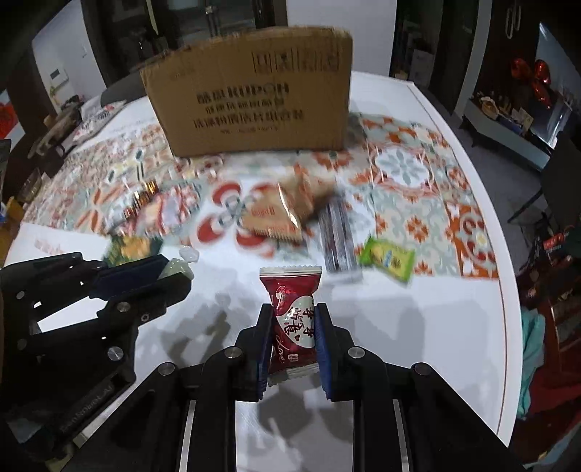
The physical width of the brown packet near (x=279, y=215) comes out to four centimetres.
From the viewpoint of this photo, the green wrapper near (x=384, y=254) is eighteen centimetres away.
